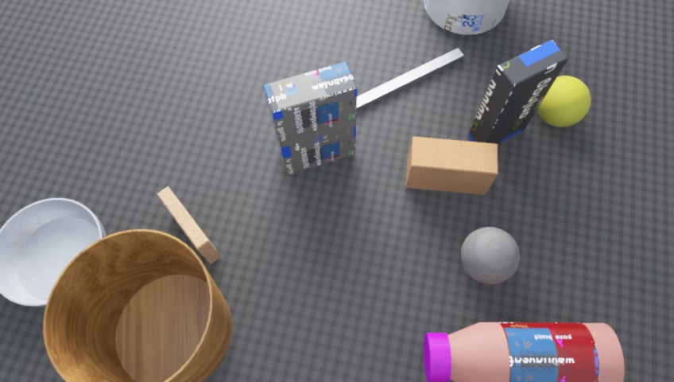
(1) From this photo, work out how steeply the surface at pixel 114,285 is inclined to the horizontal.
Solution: 86°
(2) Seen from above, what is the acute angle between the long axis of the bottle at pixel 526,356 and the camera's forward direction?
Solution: 87°
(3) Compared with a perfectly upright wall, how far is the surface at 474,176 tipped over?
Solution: 1°
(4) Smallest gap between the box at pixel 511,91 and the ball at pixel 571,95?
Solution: 11 mm
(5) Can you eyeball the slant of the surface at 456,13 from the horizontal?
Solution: 90°
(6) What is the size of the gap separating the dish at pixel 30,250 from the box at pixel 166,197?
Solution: 48 mm
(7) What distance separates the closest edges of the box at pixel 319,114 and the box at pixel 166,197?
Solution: 79 mm
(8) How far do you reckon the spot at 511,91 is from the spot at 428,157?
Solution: 73 mm
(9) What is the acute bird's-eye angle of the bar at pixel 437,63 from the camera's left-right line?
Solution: 29°
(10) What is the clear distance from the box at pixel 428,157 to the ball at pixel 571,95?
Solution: 59 mm
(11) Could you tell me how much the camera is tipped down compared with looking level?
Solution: 67°
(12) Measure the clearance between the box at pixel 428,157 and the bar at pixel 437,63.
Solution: 59 mm
